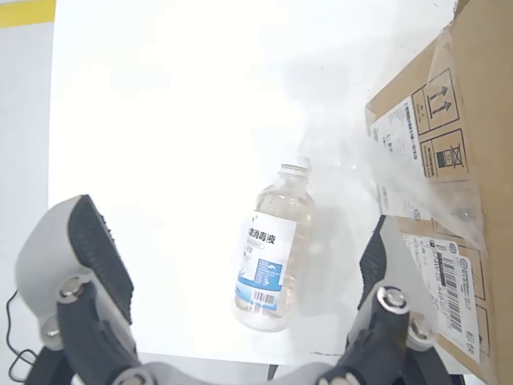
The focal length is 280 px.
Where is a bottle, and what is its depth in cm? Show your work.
Pixel: (274, 256)
Edges: (247, 236), (307, 249)
Size in the image = √((307 − 247)² + (249 − 236)²) = 61 px
Real size ≈ 6.2 cm
Distance = focal length × real size / size in the image = 280 × 6.2 / 61 = 28.5 cm
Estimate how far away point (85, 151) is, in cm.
35.5
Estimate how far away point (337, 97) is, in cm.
32.5
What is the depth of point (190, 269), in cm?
34.4
